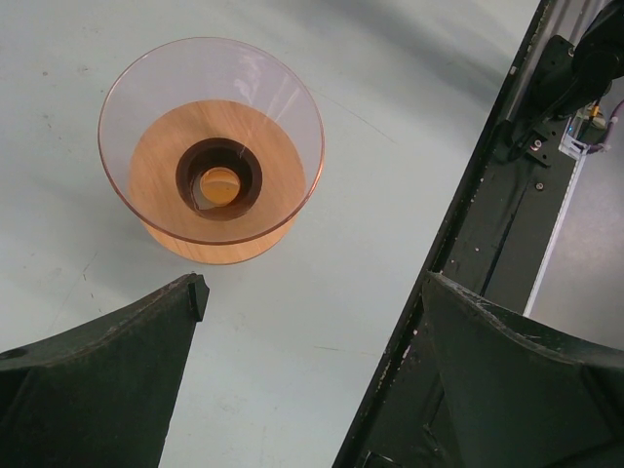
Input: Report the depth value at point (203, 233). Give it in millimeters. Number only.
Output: 261
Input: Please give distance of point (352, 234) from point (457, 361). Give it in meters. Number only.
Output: 0.321
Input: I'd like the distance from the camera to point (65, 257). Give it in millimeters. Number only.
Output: 362
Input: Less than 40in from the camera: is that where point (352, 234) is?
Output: Yep
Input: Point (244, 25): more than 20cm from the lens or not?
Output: Yep
